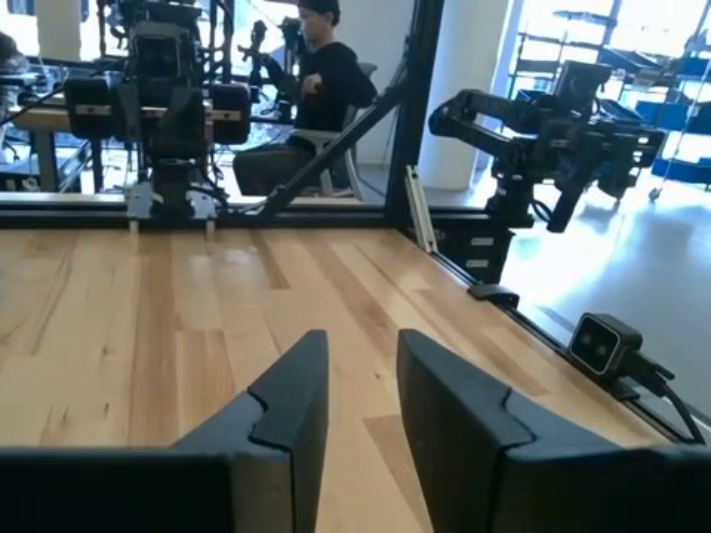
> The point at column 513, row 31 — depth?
around 406.9 centimeters
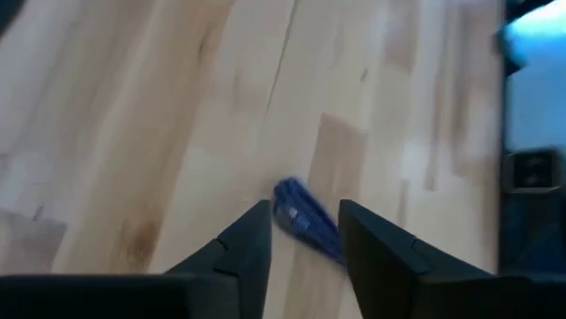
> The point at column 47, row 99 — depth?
around 15.3 centimeters
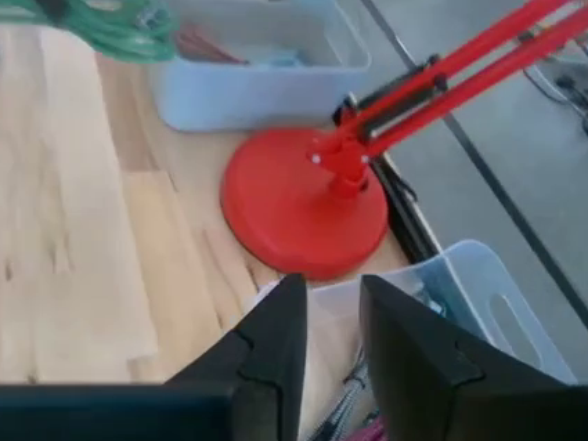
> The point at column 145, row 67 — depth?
around 43.9 centimeters
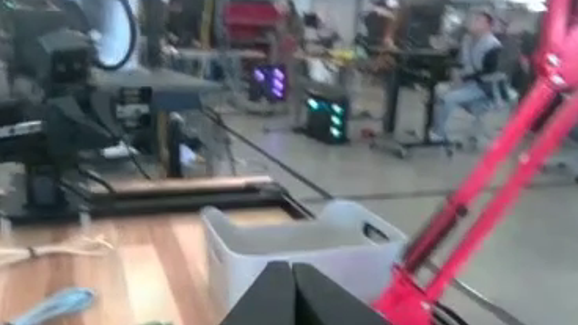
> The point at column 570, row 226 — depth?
around 368.8 centimeters
